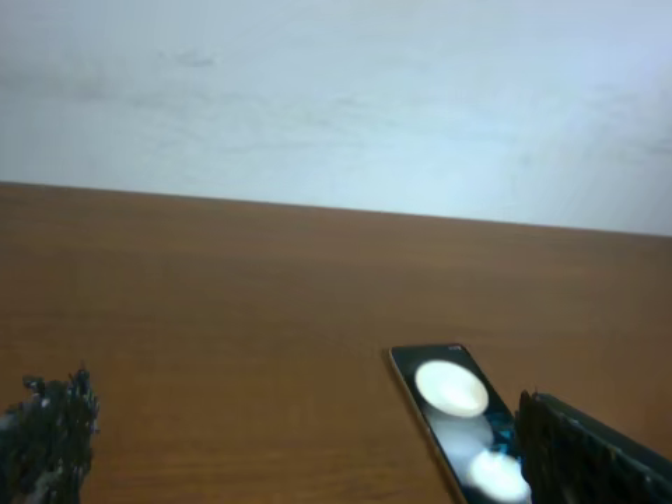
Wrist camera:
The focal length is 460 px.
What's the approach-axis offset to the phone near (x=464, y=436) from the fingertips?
15.6 centimetres

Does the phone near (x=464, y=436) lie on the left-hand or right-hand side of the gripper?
right

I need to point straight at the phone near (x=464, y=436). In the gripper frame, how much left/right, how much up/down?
right: 10.5 centimetres, down: 18.1 centimetres

